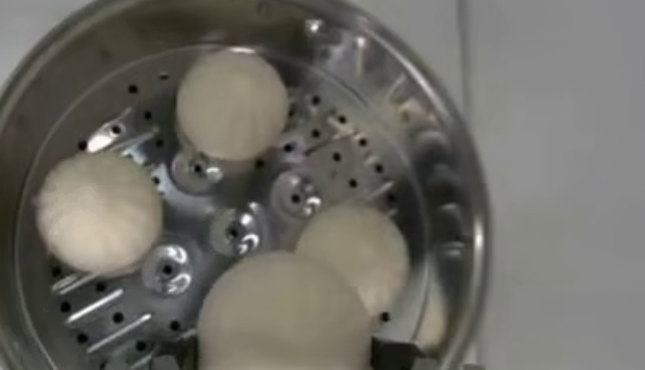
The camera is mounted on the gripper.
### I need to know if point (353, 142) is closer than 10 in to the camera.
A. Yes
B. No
B

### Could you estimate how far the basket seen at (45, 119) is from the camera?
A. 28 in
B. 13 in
B

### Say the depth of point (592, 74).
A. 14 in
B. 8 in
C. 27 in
C

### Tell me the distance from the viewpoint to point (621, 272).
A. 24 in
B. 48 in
A

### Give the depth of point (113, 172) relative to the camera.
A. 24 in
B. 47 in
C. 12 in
C

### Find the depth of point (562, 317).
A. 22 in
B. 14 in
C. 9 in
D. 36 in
A

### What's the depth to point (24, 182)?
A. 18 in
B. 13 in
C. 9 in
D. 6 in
B

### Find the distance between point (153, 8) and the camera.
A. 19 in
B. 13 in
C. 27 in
B

